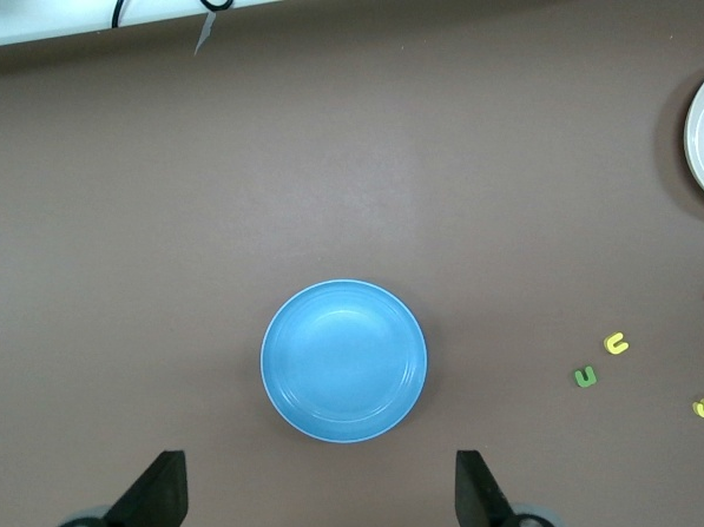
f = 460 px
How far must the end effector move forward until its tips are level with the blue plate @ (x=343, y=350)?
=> 39.6 cm.
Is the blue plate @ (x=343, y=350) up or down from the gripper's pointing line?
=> Down.
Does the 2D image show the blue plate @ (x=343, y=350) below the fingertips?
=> No.
